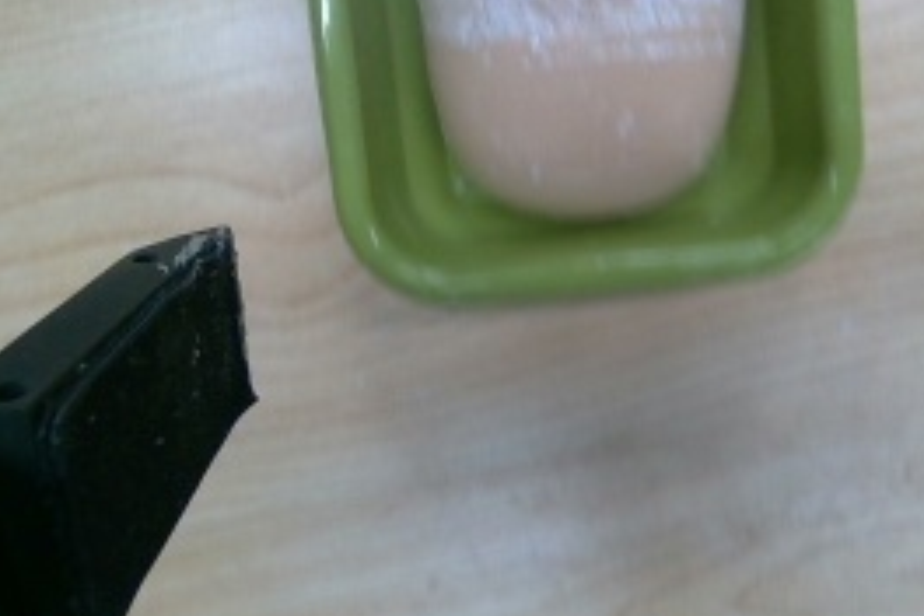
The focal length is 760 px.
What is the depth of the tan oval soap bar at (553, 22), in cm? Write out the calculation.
Real span ≈ 5.3 cm
Edges: (425, 22), (740, 22)
Span in the image = 740 − 425 = 315 px
Depth = focal length × real span / span in the image = 760 × 5.3 / 315 = 12.8 cm
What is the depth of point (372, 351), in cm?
17.5
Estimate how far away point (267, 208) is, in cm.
17.1
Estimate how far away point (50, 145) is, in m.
0.17
